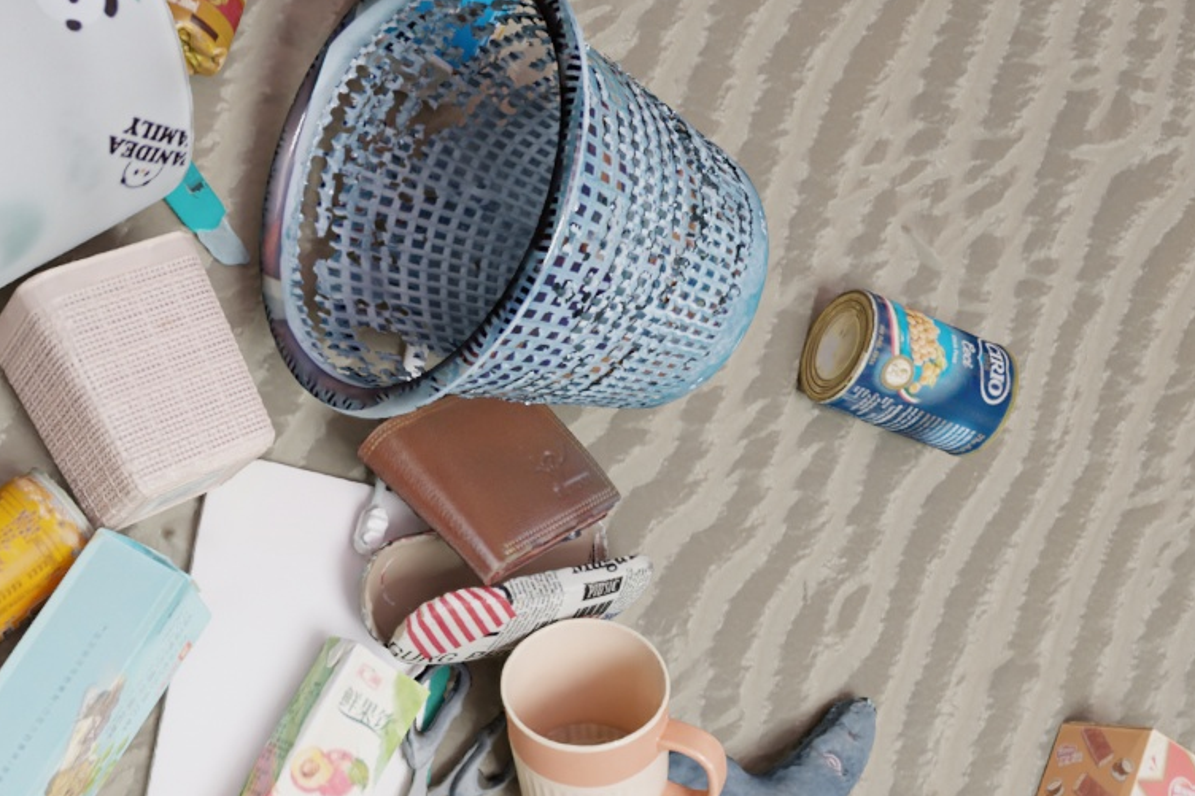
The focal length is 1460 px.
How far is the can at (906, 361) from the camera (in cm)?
89.7
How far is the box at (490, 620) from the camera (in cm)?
76.9
